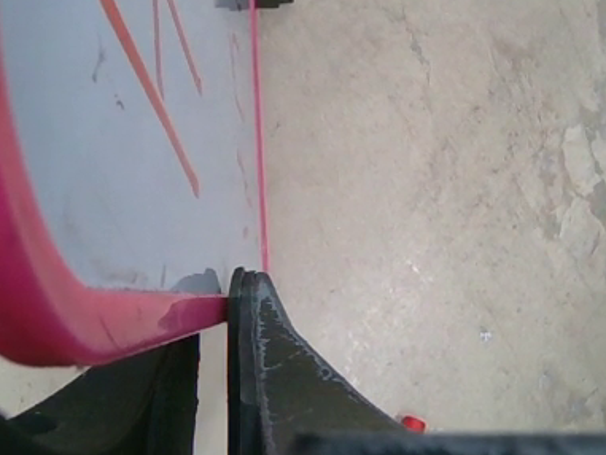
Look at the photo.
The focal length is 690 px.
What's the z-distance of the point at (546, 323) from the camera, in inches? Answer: approx. 15.6 in
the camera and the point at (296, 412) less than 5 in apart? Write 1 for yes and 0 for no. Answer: 1
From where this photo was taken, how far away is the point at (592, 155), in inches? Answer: approx. 16.9 in
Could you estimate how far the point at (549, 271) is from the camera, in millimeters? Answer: approx. 403 mm
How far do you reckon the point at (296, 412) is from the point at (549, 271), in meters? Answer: approx. 0.355 m
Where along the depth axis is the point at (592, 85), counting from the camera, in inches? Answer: approx. 17.3 in
